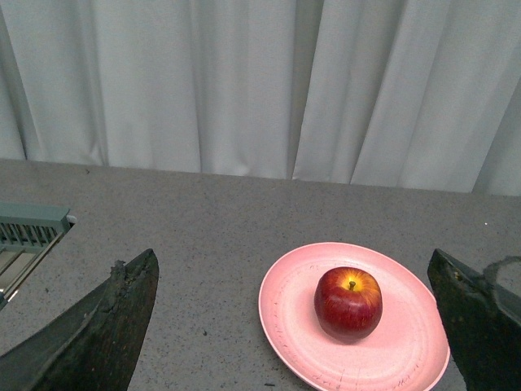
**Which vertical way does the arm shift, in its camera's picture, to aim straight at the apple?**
The gripper should go down.

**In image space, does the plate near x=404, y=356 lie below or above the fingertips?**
In the image, the plate near x=404, y=356 is below the fingertips.

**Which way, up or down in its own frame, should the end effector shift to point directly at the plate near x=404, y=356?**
Shift down.

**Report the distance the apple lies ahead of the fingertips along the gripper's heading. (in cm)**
About 17.8 centimeters.

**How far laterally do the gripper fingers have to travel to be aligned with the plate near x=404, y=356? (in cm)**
Estimate: 15.6 centimeters right.

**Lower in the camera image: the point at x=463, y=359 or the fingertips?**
The point at x=463, y=359 is lower in the camera image.

